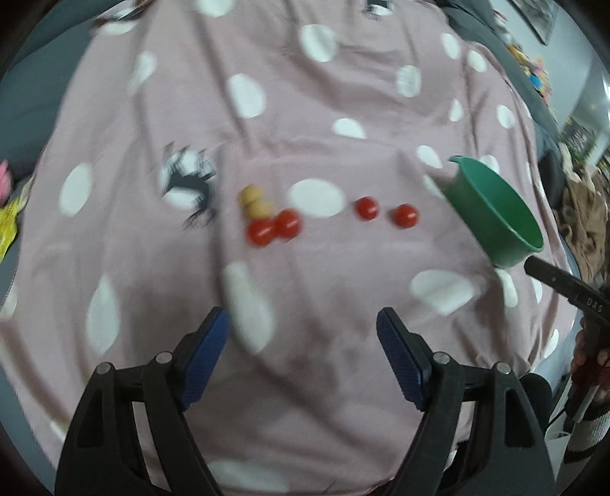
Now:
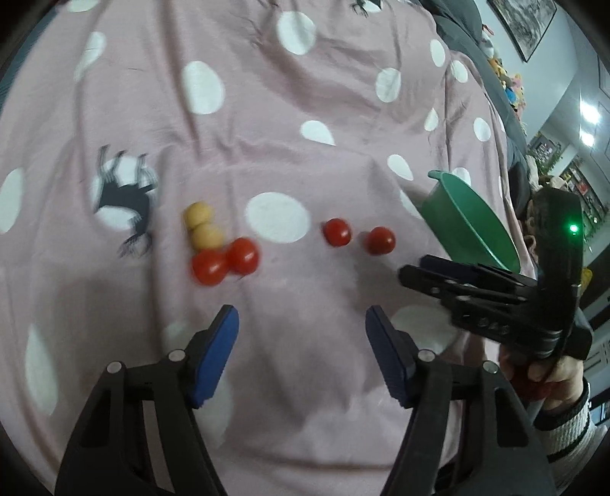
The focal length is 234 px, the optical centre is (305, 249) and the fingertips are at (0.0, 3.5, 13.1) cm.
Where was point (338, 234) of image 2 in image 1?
[367, 210]
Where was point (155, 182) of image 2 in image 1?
[214, 171]
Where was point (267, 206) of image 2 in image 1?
[308, 190]
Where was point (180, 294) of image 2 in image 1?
[237, 253]
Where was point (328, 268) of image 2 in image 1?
[359, 237]
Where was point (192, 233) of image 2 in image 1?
[246, 208]
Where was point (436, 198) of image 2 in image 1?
[458, 180]
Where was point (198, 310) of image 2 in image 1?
[252, 264]
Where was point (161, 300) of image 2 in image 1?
[222, 258]
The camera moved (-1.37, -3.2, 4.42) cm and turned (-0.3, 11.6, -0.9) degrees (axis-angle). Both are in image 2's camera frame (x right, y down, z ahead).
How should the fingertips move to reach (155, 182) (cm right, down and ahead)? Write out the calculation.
Same point in image 1: (214, 171)
Lens distortion: too large to triangulate
Estimated depth ≈ 18.2 cm
Right of the camera ≈ -14.2 cm
Down from the camera ≈ -6.3 cm
Offset = (right, down, depth) − fingertips = (-14.2, -6.3, 18.2) − (0.0, 3.5, 13.1) = (-14.2, -9.8, 5.1) cm
Between the fingers? no
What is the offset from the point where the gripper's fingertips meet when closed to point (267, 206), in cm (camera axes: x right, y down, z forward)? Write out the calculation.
Same point in image 1: (308, 190)
Lens distortion: small
Corrected for the turn = (308, 190) rotated by (0.3, -11.6, 0.9) degrees = (261, 187)
Shift in y = 187 − 206 = -19 px
Pixels from centre = 187 − 249 = -62 px
Depth = (focal length × move down − pixels from centre × move ahead) ÷ shift = (234 × (-3.2) − (-62) × 4.42) ÷ (-19) = (-748.8 − (-274.04)) ÷ (-19) = -474.76 ÷ (-19) = 25.0 cm
Right of the camera = (x − centre x) × depth ÷ focal length = (267 − 305) × 25.0 ÷ 234 = -4.1 cm
Down from the camera = (y − centre y) × depth ÷ focal length = (206 − 249) × 25.0 ÷ 234 = -4.6 cm
Offset = (right, down, depth) − fingertips = (-4.1, -4.6, 25.0) − (0.0, 3.5, 13.1) = (-4.1, -8.1, 11.9) cm
Between the fingers? no
